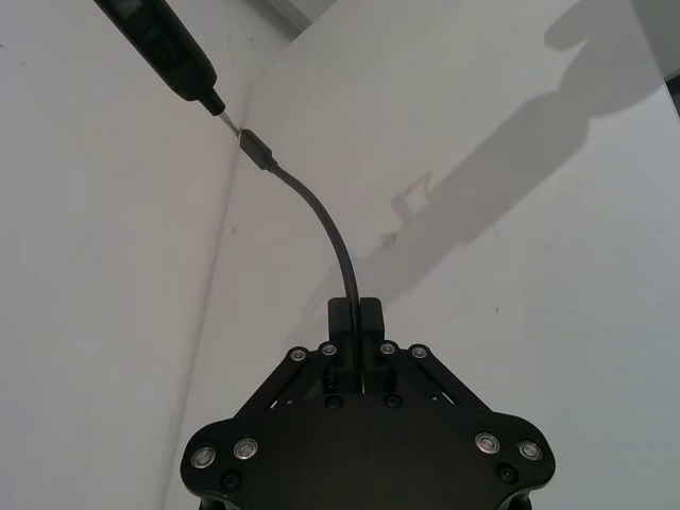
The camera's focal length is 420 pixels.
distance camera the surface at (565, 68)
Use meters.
0.332 meters.
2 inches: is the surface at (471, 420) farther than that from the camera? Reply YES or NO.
YES.
